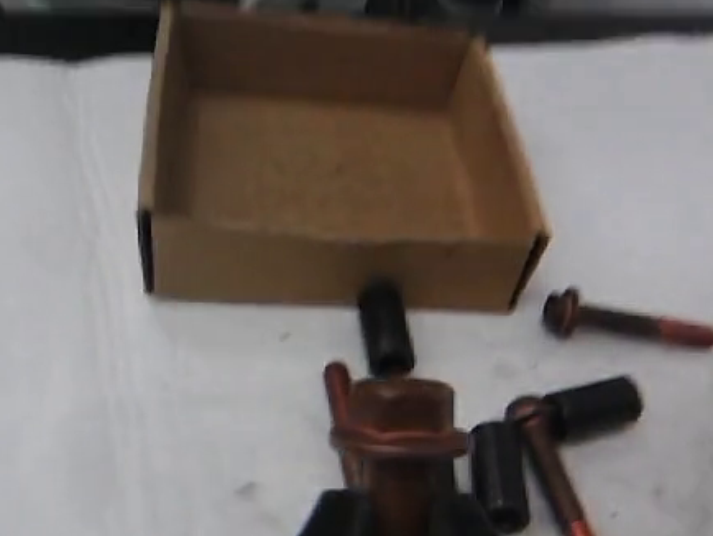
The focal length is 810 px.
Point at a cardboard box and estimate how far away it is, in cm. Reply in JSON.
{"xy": [327, 155], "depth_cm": 40.5}
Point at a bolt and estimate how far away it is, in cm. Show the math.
Location: (564, 311)
Opposite edges: (542, 309), (698, 323)
Size in pixels = sqrt((698 - 542)^2 + (323 - 309)^2) = 157 px
True size: about 6.9 cm
Depth = focal length * true size / size in pixels = 810 * 6.9 / 157 = 35.6 cm
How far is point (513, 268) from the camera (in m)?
0.32
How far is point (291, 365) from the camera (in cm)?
30.6
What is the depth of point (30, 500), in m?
0.25
